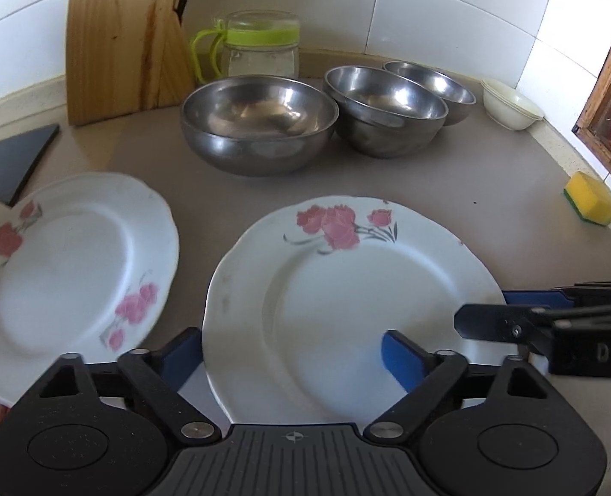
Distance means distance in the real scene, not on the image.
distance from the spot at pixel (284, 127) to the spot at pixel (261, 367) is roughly 19.1 centimetres
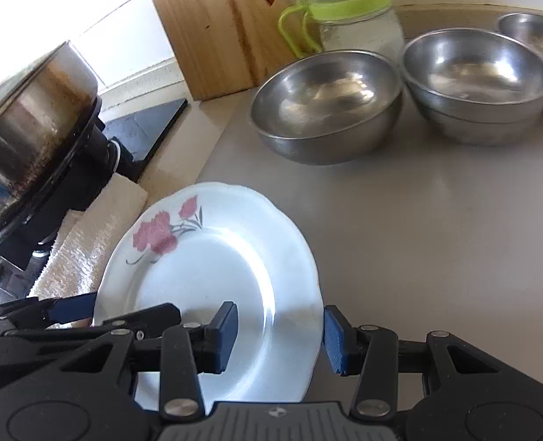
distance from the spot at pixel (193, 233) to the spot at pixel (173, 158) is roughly 19.1 centimetres
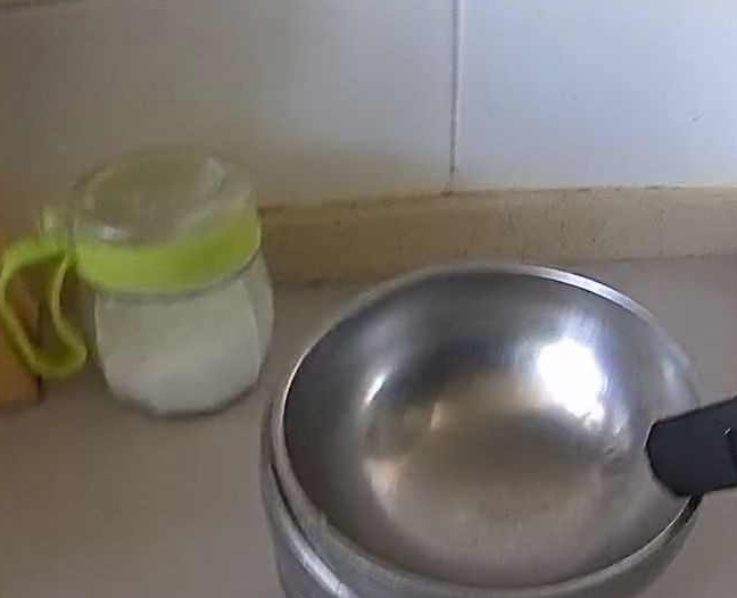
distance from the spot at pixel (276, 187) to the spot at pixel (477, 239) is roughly 11.3 centimetres
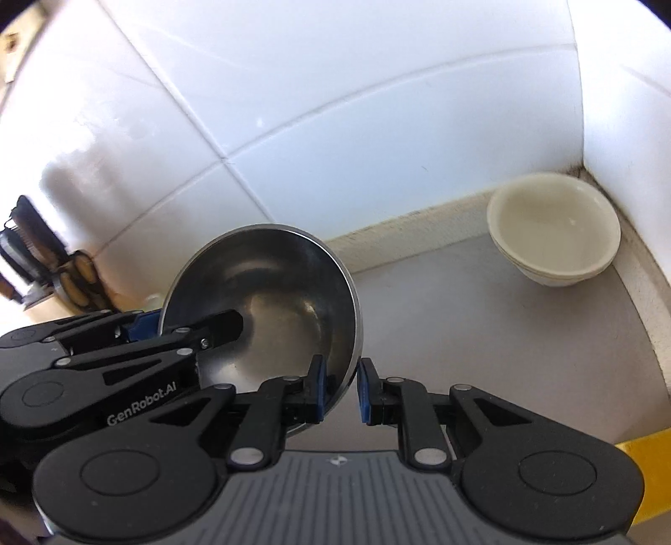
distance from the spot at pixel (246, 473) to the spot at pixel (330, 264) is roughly 10.9 centimetres
